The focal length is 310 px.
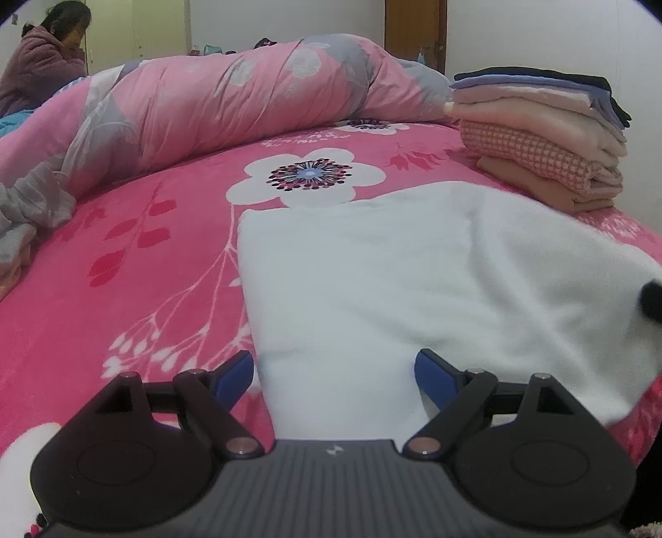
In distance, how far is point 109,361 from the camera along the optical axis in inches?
7.09

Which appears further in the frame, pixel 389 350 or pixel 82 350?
pixel 82 350

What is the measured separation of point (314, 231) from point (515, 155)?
409 mm

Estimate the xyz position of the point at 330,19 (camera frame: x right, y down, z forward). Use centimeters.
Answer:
(-1.9, -226.0, 191.6)

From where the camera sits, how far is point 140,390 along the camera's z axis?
0.260ft

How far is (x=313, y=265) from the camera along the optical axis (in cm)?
21.4

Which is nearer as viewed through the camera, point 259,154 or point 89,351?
point 89,351

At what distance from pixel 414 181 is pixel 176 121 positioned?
1.509ft

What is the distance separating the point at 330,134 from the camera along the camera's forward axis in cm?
67.2

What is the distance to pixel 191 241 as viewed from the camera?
0.32m

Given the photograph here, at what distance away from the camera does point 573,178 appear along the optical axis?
33.4 centimetres

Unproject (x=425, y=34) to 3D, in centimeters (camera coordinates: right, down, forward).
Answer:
(67.1, -179.2, 160.5)

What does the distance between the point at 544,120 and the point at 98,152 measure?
2.503 ft

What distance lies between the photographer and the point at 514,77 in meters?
0.34

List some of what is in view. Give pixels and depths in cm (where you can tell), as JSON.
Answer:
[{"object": "pink floral bedspread", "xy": [137, 264], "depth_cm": 28.5}, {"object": "white garment", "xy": [413, 285]}]

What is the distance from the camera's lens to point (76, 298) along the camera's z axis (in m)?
0.24

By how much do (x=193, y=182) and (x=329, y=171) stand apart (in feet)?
0.76

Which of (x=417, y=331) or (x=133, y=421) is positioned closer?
(x=133, y=421)
